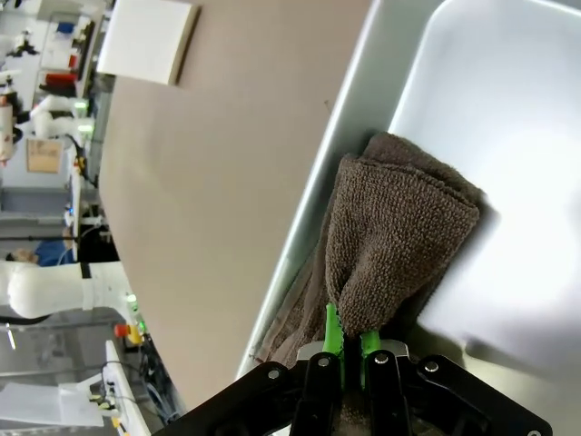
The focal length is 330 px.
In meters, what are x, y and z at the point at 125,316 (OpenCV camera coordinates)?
(-0.401, 0.222, 0.747)

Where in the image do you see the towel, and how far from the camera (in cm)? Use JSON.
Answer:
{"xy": [399, 236], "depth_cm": 11.8}

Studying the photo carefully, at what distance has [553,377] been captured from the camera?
0.09 meters

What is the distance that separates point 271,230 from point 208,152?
0.379 feet

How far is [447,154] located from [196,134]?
24.6cm

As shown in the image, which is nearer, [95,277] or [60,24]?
[95,277]

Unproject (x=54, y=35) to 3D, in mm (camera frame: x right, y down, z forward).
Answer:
(-3540, -2943, 3557)

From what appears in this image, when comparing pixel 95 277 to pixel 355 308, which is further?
pixel 95 277

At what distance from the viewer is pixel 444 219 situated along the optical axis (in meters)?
0.11

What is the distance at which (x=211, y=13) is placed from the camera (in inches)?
11.84

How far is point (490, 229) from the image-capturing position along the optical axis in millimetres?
116

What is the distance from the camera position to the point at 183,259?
0.33m

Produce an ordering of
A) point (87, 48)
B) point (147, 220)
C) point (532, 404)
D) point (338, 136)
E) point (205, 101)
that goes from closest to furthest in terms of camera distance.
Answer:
1. point (532, 404)
2. point (338, 136)
3. point (205, 101)
4. point (147, 220)
5. point (87, 48)

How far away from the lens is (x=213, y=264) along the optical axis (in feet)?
0.92

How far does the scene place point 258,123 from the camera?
231mm

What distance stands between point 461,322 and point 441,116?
0.09m

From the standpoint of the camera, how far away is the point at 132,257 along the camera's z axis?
1.615ft

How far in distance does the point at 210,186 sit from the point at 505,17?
25.2 cm
